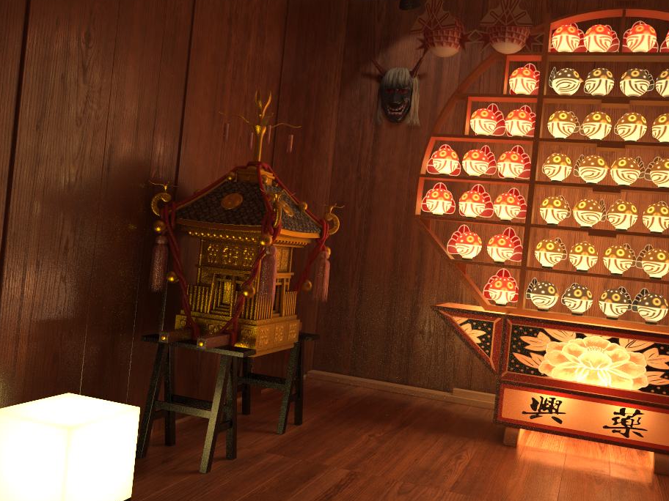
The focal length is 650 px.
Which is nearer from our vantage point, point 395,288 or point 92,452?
point 92,452

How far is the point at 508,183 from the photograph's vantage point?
10.9 ft

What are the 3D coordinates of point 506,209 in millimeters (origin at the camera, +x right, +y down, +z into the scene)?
(882, -213, 3265)

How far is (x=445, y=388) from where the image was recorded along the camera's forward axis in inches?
158

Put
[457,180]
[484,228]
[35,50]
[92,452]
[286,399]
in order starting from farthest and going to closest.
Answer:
1. [484,228]
2. [457,180]
3. [286,399]
4. [35,50]
5. [92,452]

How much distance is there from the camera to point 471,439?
3.12m

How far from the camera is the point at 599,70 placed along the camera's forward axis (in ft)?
10.2

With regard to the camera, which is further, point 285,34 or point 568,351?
point 285,34

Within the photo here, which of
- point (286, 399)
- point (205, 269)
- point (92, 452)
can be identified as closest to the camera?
point (92, 452)

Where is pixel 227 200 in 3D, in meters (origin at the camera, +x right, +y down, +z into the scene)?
(-0.44, -0.21, 2.70)

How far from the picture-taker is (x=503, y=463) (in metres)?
2.78

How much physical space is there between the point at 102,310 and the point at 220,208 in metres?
0.59

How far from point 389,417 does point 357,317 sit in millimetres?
962

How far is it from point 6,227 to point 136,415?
709mm

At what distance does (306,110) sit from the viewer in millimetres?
3923

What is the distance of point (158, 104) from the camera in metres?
2.70

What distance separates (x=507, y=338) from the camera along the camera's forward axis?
313cm

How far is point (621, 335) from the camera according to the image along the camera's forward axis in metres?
2.92

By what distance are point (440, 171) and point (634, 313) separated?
4.61 ft

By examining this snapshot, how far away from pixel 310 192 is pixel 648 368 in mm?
2193

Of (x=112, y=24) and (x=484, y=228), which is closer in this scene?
(x=112, y=24)

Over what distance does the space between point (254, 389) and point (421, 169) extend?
152cm

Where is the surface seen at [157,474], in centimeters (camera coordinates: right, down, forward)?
(-63, 80, 238)
